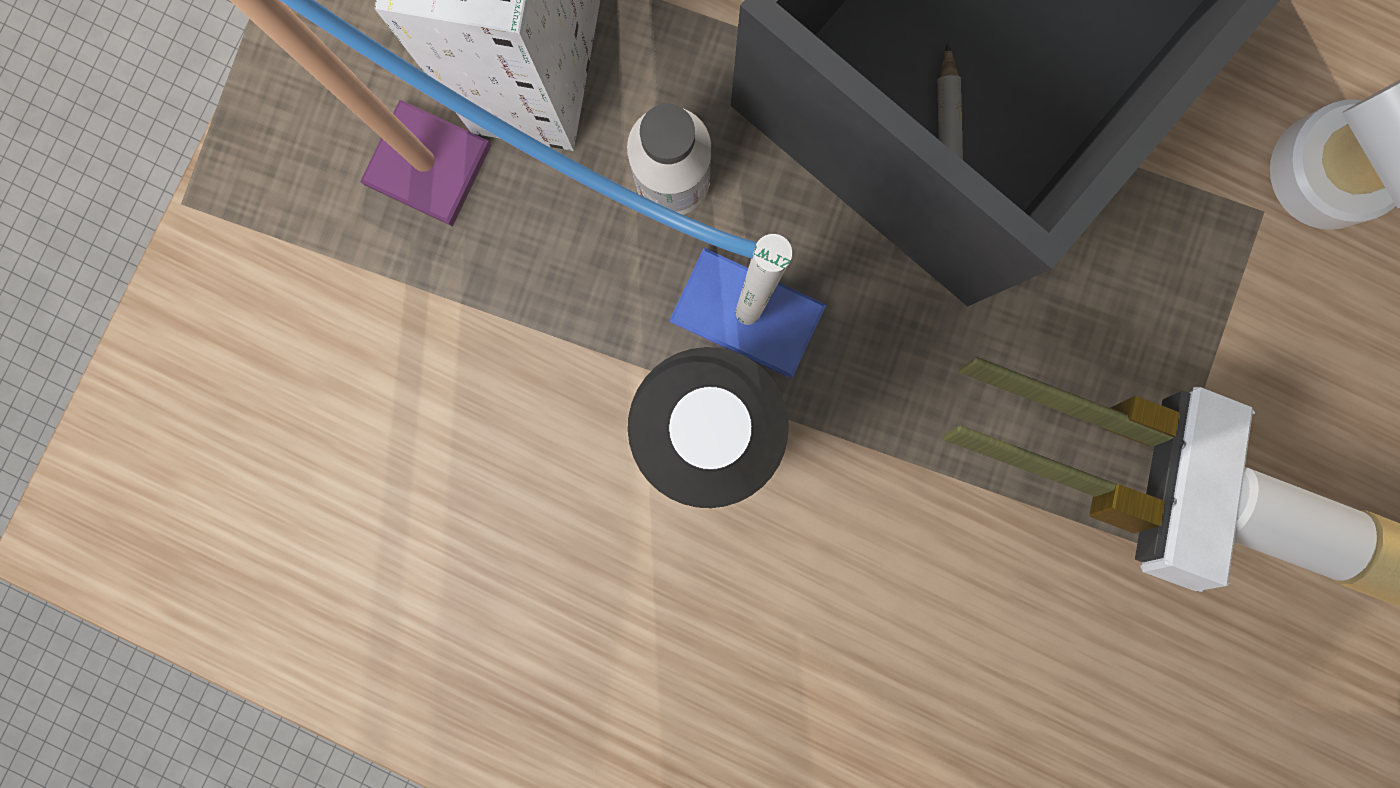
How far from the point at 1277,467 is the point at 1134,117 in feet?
0.884

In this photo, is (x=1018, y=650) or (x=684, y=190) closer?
(x=684, y=190)

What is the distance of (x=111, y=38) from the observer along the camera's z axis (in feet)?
5.470

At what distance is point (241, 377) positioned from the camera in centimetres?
70.6

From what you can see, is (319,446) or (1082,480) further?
(319,446)

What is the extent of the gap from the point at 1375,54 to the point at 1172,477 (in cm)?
33.8

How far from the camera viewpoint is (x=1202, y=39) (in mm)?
574

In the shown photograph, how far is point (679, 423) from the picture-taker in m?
0.404

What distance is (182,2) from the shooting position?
1.669m

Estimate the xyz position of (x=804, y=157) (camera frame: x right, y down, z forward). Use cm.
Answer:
(6.5, -14.8, 68.7)

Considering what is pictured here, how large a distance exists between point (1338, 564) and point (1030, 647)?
7.20 inches

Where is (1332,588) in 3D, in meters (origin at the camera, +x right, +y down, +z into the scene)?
(0.403, 0.124, 0.702)

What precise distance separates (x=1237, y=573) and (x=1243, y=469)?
0.413 ft

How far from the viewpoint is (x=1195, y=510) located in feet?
1.949

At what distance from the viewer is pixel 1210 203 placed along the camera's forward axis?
709mm

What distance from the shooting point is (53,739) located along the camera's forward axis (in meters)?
1.637

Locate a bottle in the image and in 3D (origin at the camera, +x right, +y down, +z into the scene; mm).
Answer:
(708, 427), at (3, 12, 404)
